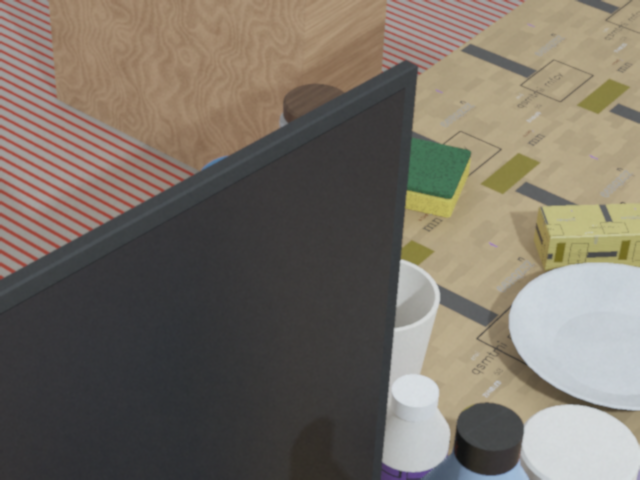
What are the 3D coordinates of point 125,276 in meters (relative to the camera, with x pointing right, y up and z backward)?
(-0.079, -0.015, -0.601)

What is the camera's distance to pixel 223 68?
2.397 meters

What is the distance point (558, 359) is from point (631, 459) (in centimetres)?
25.5

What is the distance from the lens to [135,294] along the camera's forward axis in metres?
0.611

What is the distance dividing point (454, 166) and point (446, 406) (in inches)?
10.94

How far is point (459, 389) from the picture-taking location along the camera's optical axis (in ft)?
3.665

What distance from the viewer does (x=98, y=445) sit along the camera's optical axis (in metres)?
0.641

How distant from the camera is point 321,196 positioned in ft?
2.237

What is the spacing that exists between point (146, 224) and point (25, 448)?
10.5 cm

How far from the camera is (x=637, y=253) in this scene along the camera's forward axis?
1.231m

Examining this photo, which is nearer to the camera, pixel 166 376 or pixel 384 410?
pixel 166 376

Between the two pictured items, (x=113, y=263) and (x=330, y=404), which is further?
(x=330, y=404)

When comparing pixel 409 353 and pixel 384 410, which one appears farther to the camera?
pixel 409 353

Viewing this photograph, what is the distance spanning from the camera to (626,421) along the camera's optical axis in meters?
1.097

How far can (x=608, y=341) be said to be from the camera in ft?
3.808

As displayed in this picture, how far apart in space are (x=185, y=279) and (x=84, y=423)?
0.244 feet

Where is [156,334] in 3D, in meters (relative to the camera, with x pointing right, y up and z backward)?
(-0.070, -0.041, -0.635)
